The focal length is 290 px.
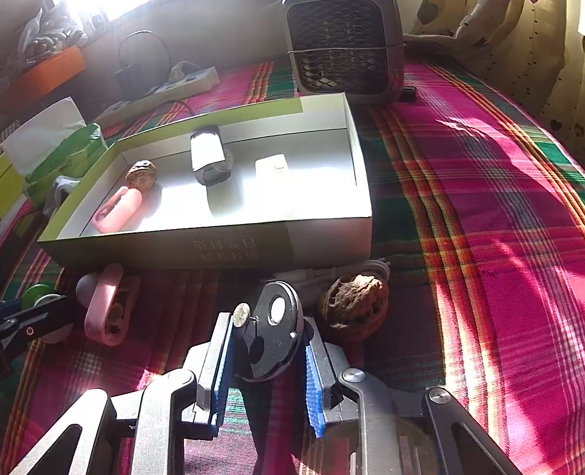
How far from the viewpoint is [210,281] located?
15.6cm

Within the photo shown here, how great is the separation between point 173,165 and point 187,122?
1.68 inches

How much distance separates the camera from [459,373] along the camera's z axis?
0.327ft

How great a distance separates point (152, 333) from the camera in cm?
13.8

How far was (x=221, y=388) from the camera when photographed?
0.08m

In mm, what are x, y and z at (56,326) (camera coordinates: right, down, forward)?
(-140, 53, 122)

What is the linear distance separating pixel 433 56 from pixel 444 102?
0.25 m

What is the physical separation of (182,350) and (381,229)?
12.7cm

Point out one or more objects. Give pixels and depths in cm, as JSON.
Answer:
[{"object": "white block", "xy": [273, 166], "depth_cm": 17.4}, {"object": "black round disc", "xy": [271, 333], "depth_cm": 10.4}]

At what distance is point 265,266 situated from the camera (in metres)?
0.15

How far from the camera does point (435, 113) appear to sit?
0.25 meters

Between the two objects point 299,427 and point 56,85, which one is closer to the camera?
point 299,427

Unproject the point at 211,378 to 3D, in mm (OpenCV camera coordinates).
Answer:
(-23, 42, 75)

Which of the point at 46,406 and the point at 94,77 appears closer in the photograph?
the point at 46,406

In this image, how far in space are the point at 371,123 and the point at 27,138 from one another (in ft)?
1.38

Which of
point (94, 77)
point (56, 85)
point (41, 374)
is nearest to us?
point (41, 374)

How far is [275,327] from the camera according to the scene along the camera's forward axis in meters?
0.10

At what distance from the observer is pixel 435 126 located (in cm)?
22.8
